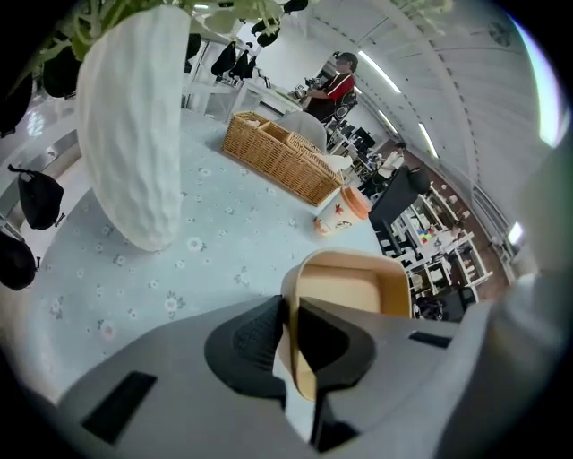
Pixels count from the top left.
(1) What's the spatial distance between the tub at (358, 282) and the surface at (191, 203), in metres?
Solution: 0.27 m
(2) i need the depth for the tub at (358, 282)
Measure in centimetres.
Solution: 16 cm.
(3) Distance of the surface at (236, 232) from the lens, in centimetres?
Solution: The depth is 21 cm.
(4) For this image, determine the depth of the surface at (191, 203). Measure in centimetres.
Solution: Its depth is about 19 cm.
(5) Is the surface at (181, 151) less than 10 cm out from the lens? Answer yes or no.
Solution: No
